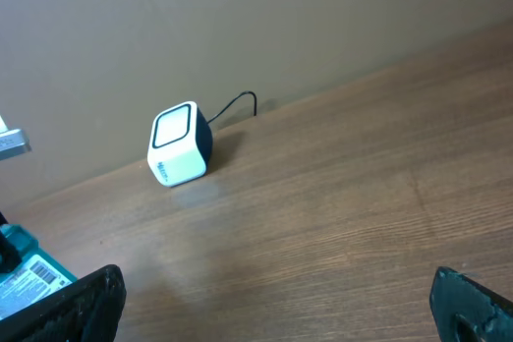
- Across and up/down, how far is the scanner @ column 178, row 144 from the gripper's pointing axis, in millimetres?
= left: 157 / down: 107
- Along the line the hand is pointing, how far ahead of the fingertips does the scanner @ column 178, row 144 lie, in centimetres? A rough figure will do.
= 39
